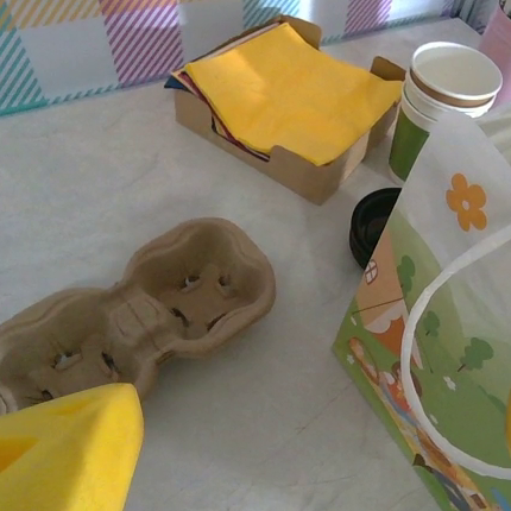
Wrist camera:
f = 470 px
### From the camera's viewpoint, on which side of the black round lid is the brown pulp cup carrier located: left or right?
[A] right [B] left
B

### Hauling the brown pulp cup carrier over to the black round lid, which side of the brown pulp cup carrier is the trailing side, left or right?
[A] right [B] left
B

